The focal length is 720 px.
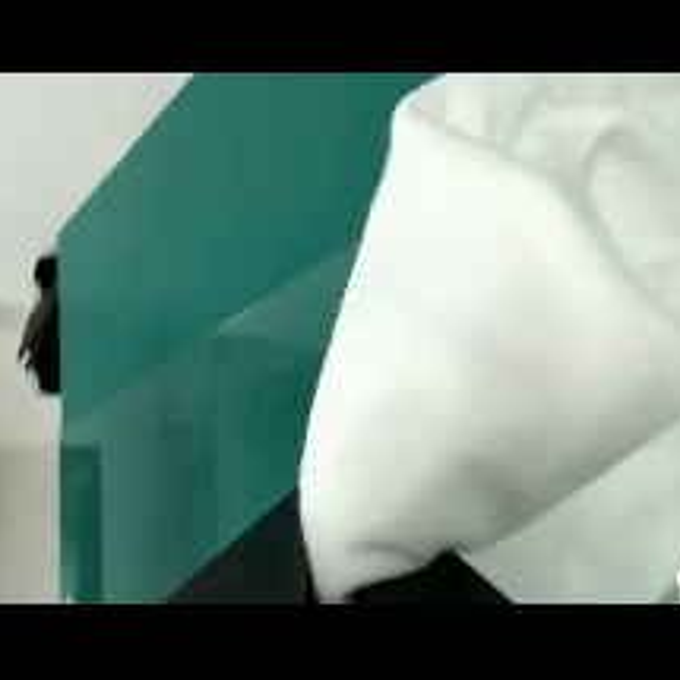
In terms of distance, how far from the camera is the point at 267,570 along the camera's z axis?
114 millimetres

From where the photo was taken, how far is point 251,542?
12.6 centimetres

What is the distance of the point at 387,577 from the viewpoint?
0.376ft

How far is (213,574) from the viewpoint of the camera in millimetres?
114

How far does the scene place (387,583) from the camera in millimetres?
113

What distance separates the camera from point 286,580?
0.378 feet

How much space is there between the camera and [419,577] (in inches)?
4.42

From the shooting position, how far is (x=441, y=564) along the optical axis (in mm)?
116

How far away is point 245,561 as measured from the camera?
0.12m
